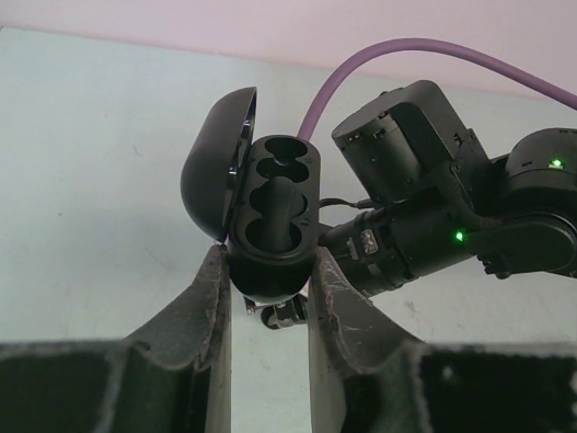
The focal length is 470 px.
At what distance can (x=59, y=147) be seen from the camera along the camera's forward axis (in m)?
0.528

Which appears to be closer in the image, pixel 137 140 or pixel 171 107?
pixel 137 140

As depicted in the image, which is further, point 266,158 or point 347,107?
point 347,107

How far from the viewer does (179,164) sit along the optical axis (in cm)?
55.2

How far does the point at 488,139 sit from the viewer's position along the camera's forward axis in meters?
0.739

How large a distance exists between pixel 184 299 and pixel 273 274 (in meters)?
0.026

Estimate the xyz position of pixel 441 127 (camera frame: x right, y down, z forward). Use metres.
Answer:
(0.089, -0.051, 0.271)

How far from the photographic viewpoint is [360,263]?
0.319m

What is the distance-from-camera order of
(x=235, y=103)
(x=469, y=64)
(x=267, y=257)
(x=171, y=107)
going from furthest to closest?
(x=469, y=64)
(x=171, y=107)
(x=235, y=103)
(x=267, y=257)

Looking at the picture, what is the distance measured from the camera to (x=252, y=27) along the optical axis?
704 millimetres

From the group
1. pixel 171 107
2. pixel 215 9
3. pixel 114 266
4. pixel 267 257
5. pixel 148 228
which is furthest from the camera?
pixel 215 9

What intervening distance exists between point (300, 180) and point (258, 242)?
0.037 meters

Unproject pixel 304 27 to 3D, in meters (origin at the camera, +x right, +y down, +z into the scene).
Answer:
(0.025, -0.290, 0.713)

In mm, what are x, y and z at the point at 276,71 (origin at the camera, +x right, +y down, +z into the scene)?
(-19, -226, 728)

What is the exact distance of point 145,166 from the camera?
539 mm

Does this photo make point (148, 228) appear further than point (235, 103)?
Yes

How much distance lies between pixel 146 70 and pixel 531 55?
63.8cm

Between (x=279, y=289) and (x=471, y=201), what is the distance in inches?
7.46

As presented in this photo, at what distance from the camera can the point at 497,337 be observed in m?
0.491

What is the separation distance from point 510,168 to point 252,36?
53.9 cm

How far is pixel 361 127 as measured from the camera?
0.913ft

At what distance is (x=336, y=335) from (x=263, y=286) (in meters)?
0.043

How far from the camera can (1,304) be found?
40.0 cm
